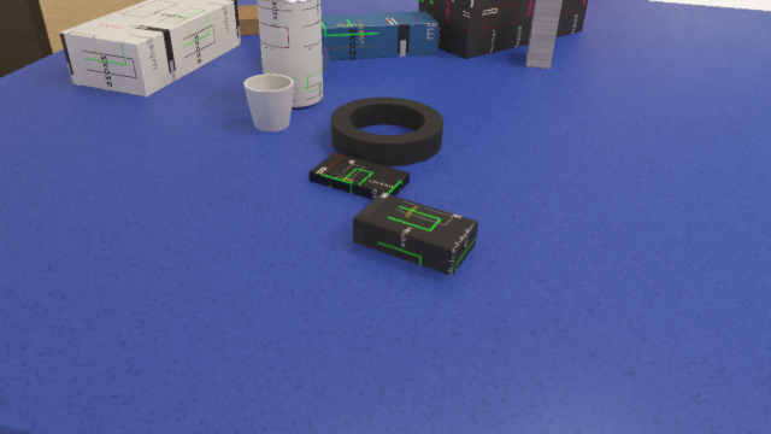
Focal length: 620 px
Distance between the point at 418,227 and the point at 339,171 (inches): 4.9 in
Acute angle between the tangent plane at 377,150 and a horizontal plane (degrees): 89 degrees
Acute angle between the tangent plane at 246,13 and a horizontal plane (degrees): 1 degree
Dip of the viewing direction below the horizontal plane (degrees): 33 degrees
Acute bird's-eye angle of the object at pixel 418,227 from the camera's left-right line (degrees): 28 degrees
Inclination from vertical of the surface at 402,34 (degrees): 0 degrees
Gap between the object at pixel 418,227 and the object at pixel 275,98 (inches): 7.3 in
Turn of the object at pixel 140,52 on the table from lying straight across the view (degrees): 71 degrees
